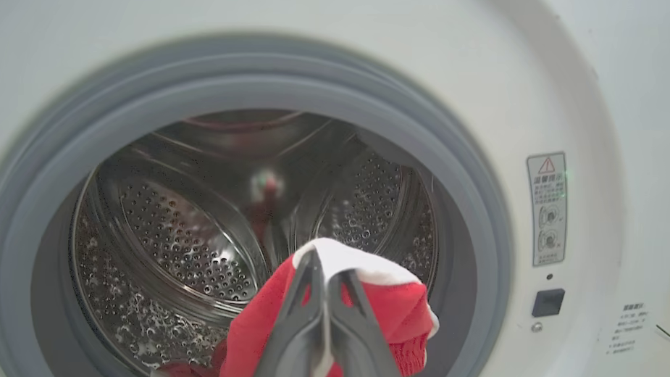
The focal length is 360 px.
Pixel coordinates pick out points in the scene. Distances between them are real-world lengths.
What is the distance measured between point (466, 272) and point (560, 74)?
111 mm

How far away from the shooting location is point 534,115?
0.17 metres

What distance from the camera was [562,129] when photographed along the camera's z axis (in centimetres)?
17.4

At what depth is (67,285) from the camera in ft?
0.69

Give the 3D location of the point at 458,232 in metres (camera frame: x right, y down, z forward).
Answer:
(0.071, 0.026, 0.205)

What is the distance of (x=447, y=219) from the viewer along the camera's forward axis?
21.3cm

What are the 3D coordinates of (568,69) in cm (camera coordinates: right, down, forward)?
(10.0, -5.1, 15.8)

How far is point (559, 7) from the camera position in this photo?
0.14m

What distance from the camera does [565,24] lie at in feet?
0.49

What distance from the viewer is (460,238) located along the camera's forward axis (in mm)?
205

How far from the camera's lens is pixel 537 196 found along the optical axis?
185 millimetres

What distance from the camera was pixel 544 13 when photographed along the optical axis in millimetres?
148

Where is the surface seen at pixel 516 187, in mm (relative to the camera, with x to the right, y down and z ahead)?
(94, 0, 186)
